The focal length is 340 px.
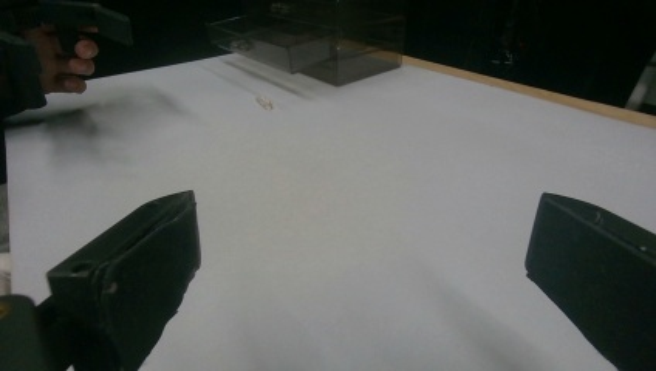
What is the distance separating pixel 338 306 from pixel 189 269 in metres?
0.109

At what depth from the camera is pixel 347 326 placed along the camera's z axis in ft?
0.542

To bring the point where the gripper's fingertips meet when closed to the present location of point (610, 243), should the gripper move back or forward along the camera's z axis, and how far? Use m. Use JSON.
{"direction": "back", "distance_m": 0.049}

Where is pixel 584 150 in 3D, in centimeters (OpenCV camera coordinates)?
(22.9, -3.1, 29.8)

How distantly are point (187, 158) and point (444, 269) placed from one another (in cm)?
23.1

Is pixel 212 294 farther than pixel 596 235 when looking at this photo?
Yes

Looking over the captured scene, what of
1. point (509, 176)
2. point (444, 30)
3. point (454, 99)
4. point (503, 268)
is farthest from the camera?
point (444, 30)

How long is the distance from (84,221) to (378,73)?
381 mm

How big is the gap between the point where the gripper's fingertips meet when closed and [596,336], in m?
0.068

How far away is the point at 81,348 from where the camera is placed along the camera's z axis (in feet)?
0.195

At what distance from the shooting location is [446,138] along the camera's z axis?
32.0 centimetres

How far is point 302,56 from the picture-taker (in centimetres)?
39.3

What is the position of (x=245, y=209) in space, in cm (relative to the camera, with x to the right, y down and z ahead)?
(-5.9, 1.7, 24.1)

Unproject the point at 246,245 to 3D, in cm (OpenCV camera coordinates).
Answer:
(-5.1, 3.8, 21.2)

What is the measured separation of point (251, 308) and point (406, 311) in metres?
0.080

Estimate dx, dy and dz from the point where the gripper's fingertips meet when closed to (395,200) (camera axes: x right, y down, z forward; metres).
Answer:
(0.041, 0.004, 0.134)

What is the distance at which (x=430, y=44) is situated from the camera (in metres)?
1.560

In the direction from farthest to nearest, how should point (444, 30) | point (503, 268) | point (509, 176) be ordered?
point (444, 30)
point (509, 176)
point (503, 268)

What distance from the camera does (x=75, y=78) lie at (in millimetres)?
372

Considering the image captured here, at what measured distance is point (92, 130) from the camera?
1.147ft

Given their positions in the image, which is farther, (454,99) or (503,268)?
(454,99)

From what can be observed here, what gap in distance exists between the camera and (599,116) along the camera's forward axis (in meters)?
0.354

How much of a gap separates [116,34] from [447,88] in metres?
0.375

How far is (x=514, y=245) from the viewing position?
20.7cm

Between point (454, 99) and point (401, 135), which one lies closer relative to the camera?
point (401, 135)

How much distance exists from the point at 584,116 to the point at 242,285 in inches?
15.08

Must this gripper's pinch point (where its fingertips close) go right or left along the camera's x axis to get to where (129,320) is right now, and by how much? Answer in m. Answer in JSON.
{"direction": "left", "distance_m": 0.046}
